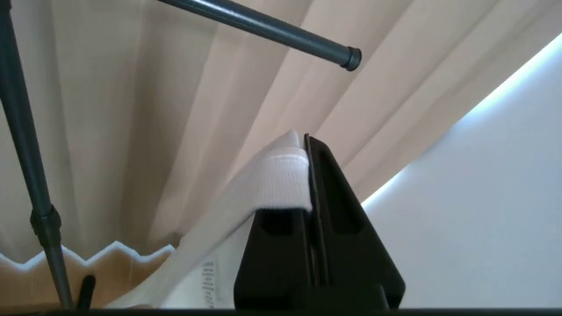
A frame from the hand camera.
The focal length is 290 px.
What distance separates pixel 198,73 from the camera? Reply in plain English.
By my estimate, pixel 198,73 is 59.0 cm from the camera.
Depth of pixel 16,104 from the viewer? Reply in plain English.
Pixel 16,104 lies at roughly 25.8 cm from the camera.
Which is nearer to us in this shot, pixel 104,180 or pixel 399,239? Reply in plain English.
The nearer to the camera, of pixel 104,180 and pixel 399,239, is pixel 104,180.
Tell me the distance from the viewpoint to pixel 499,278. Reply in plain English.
Along the camera's viewing axis, pixel 499,278 is 75.3 cm out.
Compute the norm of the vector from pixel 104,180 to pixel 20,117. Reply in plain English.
A string stretched from pixel 104,180 to pixel 20,117 would measure 61.1 cm.
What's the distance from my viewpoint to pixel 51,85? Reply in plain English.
Pixel 51,85 lies at roughly 52.6 cm from the camera.
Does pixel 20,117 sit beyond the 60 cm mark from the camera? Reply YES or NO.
NO
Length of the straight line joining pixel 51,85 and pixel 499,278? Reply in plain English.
Measured in 3D, the distance from pixel 51,85 to pixel 499,278 is 114.0 cm.
